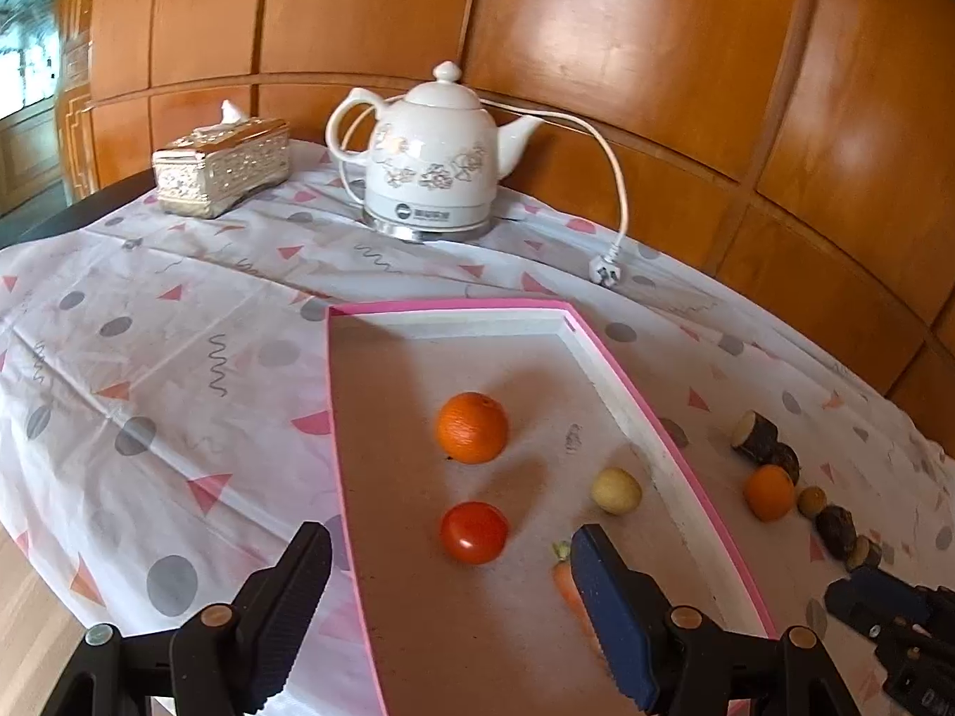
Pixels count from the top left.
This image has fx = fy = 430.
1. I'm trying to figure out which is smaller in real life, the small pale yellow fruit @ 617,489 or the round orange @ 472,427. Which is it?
The small pale yellow fruit.
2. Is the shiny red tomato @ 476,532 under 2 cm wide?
No.
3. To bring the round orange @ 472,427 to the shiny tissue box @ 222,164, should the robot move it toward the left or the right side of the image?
Left.
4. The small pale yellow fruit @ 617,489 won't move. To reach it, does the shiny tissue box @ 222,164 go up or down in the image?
Down.
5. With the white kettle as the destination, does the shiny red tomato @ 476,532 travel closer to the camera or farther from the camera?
Farther.
